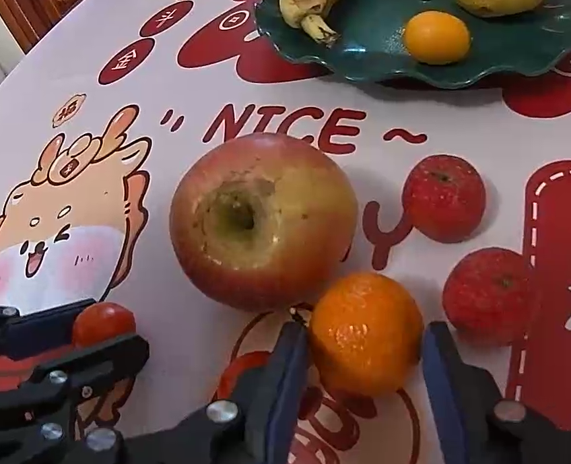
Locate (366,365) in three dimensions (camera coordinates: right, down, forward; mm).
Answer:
(22, 38, 112)

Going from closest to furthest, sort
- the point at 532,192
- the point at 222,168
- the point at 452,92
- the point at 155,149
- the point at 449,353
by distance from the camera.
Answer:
the point at 449,353, the point at 222,168, the point at 532,192, the point at 452,92, the point at 155,149

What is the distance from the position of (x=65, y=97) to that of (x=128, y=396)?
0.287 m

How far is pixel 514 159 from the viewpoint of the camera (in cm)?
16.2

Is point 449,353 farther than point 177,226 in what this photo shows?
No

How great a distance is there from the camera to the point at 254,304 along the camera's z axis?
131 millimetres

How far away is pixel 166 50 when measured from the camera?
30.7 centimetres

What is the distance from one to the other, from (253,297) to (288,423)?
0.046 m

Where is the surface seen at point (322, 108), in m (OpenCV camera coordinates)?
(0.018, -0.066, 0.213)

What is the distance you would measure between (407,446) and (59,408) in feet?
0.377

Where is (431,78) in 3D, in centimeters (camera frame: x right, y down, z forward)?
(6.6, -7.2, 17.3)

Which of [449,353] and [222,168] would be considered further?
[222,168]

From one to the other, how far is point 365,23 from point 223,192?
7.05 inches

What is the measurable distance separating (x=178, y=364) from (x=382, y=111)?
0.154 m

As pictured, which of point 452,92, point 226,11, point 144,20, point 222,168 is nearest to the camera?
point 222,168

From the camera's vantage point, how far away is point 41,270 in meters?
0.217

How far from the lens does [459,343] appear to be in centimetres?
13.1

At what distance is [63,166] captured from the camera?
26.4cm

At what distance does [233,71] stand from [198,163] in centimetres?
14.4

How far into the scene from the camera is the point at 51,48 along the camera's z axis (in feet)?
1.424

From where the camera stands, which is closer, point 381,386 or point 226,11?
point 381,386

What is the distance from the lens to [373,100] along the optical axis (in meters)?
0.206

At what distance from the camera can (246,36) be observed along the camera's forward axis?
28.0cm
